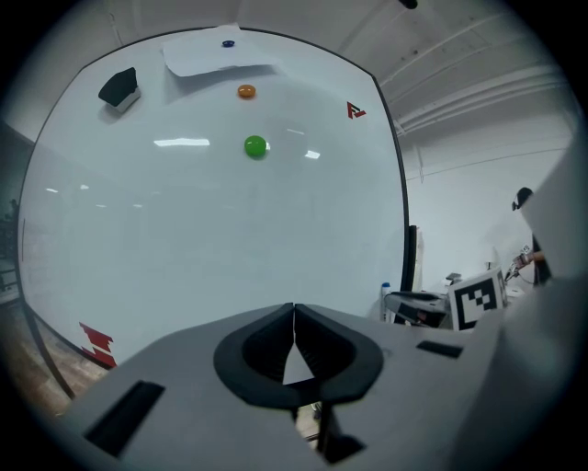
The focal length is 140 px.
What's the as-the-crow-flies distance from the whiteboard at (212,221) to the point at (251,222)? Roughly 4.8 centimetres.
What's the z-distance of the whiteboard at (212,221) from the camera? The depth is 15.5 centimetres.
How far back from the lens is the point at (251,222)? About 17.0 centimetres.
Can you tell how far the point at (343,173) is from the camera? About 21.9 centimetres.
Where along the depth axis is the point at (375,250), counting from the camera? Close to 24.0 centimetres.
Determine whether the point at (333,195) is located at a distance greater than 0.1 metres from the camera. Yes
